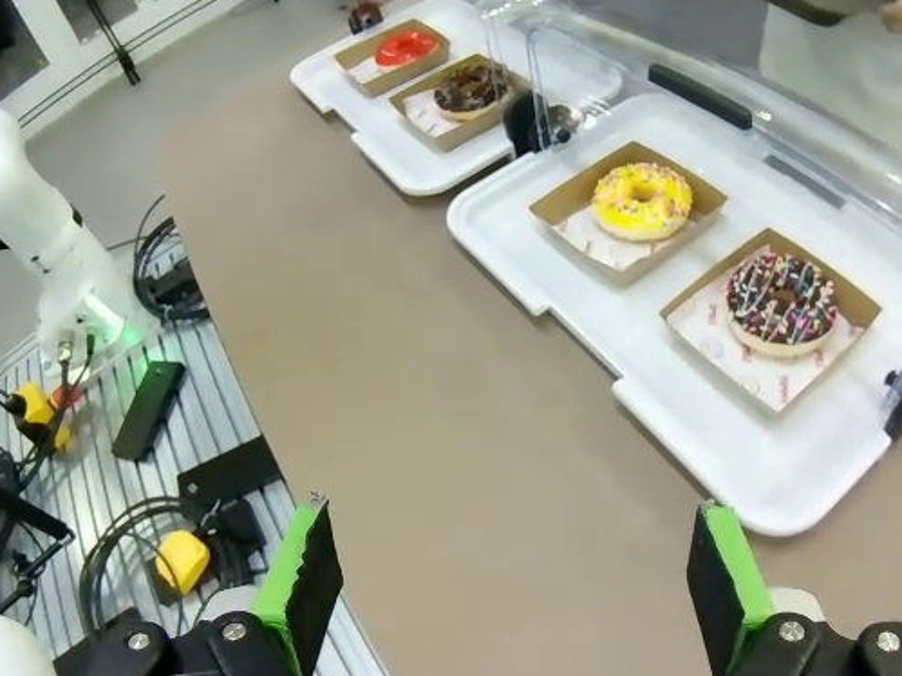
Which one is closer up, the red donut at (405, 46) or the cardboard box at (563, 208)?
cardboard box
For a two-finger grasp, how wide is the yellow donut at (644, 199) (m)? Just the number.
0.092
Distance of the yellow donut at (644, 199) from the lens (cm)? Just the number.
61.2
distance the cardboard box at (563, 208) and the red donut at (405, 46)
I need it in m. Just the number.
0.427
